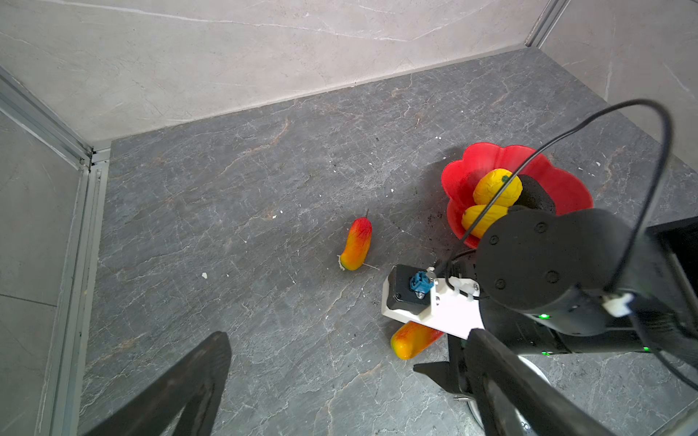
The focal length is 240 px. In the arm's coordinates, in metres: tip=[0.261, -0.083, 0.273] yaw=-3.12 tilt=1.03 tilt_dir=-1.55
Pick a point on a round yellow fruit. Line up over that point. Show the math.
Round yellow fruit: at (498, 176)
Where the gripper would land: (344, 368)
Gap right in the image ≈ 0.252 m
Gap up in the image ≈ 0.249 m
Image right, in the arm's axes = (cos(yaw), sin(yaw)) = (cos(-3.12), sin(-3.12)) = (-1.000, -0.022)
Image up, in the arm's axes = (-sin(yaw), cos(yaw)) = (0.022, -1.000)
Move = gap right · image right + gap up · image up = 0.252 · (-1.000, -0.022) + 0.249 · (0.022, -1.000) = (-0.247, -0.255) m
Goal = tip + move = (0.261, -0.083) + (-0.247, -0.255) = (0.014, -0.338) m
Length of the move = √((-0.247)² + (-0.255)²) = 0.355 m
Lined up before moving (within 0.02 m)? 0.355 ≥ 0.02, so no
